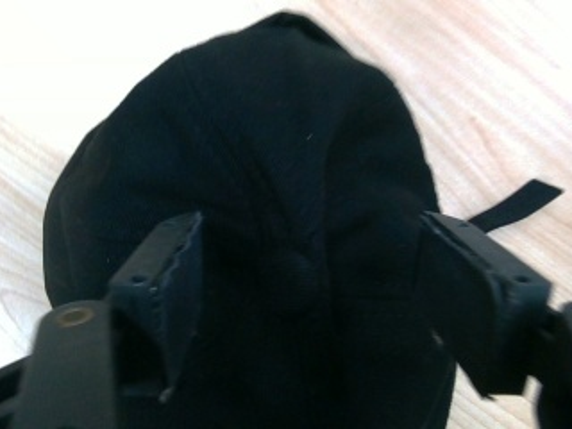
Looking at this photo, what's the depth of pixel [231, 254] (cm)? 10.4 centimetres
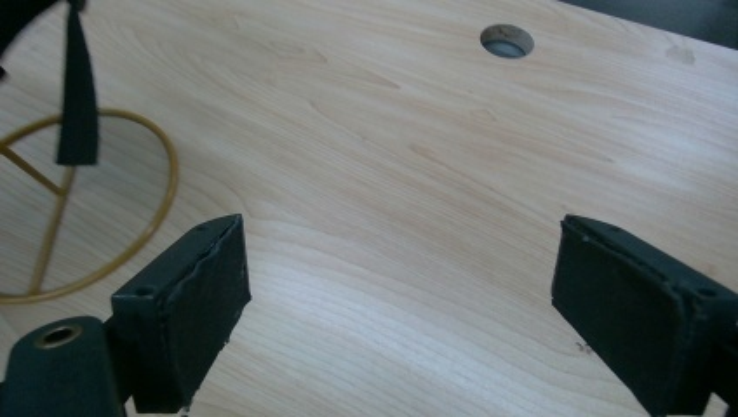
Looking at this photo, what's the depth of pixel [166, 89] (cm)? 32.1 centimetres
